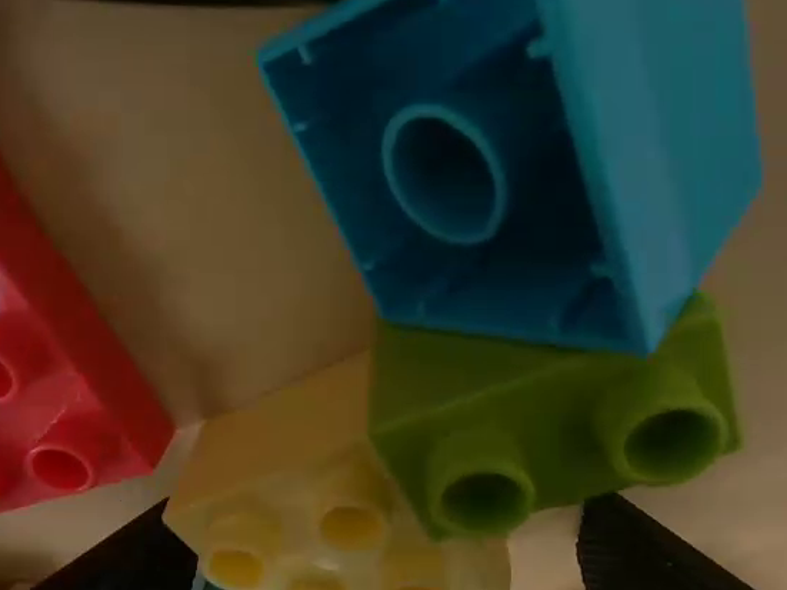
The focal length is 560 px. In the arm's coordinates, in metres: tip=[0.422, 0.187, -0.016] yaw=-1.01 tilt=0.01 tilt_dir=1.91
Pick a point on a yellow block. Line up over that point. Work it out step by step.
Yellow block: at (282, 455)
Spot straight below the gripper: (387, 526)
Error right in the image ≈ -0.013 m
Error up in the image ≈ 0.030 m
Image right, in the arm's axes = (cos(yaw), sin(yaw)) = (cos(-1.01), sin(-1.01)) = (0.532, -0.847)
Image up, in the arm's axes = (-sin(yaw), cos(yaw)) = (0.847, 0.532)
Move = error right × image right + error up × image up = -0.013 × (0.532, -0.847) + 0.030 × (0.847, 0.532) = (0.018, 0.027) m
Target = tip + move = (0.422, 0.187) + (0.018, 0.027) = (0.440, 0.214) m
Length of the move = √(0.018² + 0.027²) = 0.032 m
Lined up to begin with (within 0.02 m)? 0.032 ≥ 0.02, so no
